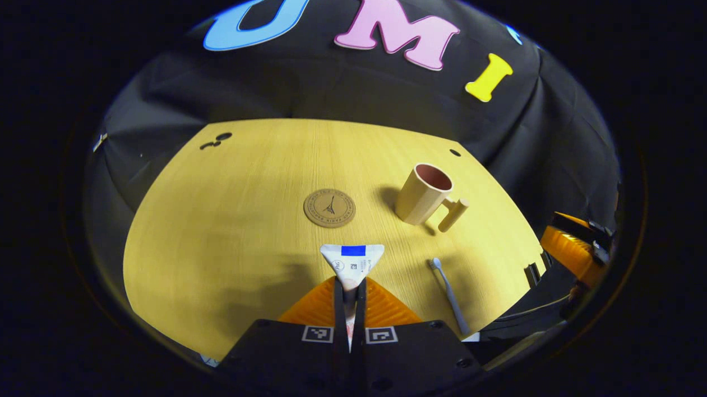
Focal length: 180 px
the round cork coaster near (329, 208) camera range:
0.312 m
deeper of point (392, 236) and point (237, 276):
Point (392, 236)
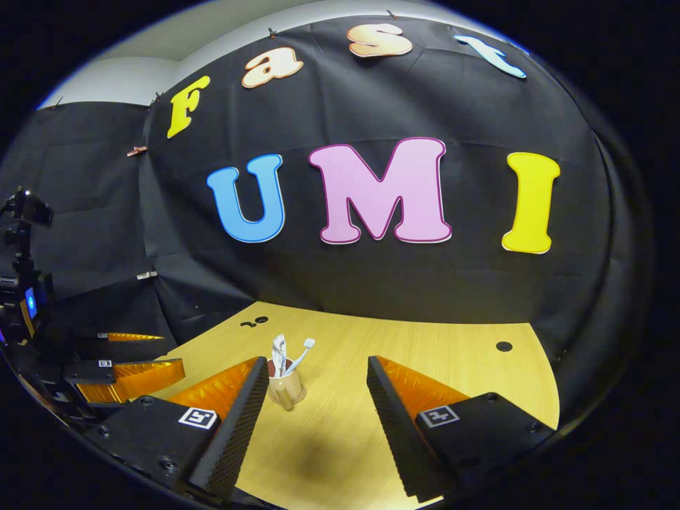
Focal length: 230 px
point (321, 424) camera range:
0.329 m
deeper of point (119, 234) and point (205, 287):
Point (205, 287)
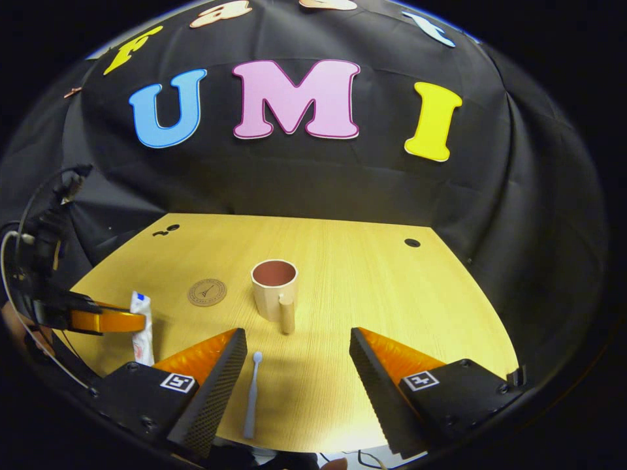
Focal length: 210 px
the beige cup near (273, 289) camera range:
0.289 m
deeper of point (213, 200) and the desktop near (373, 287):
Point (213, 200)
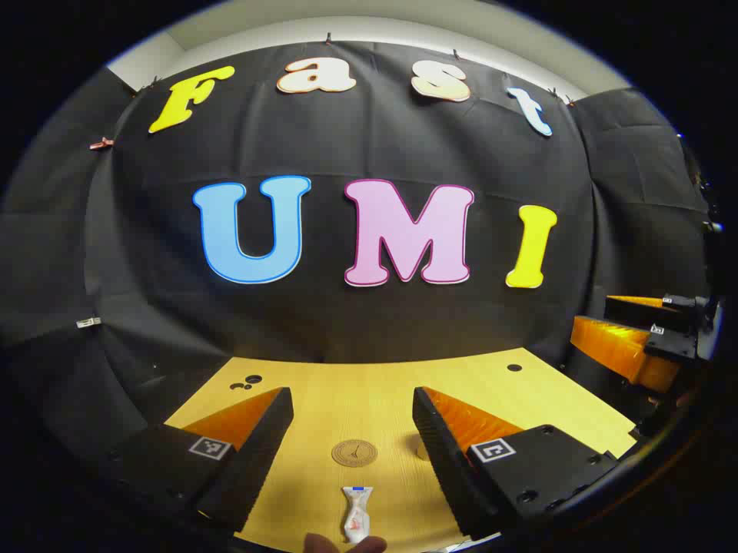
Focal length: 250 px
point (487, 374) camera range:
0.660 m
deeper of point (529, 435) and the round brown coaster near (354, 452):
The round brown coaster near (354, 452)
